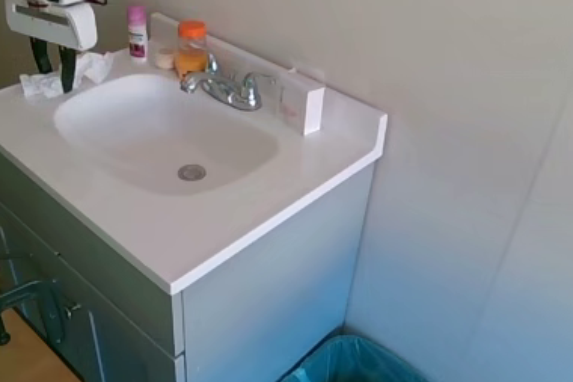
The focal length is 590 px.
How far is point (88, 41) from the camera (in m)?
1.013
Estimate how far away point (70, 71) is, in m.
1.079
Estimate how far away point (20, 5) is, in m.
1.054
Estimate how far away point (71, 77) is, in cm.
109.0
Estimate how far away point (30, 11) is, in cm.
104.5
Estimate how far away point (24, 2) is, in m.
1.040
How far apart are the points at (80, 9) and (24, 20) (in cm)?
14.1
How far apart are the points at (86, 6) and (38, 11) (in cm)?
9.9
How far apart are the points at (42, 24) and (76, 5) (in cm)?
9.0
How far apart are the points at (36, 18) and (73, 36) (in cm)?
9.2
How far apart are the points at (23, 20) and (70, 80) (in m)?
0.133
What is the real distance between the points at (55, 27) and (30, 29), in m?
0.070
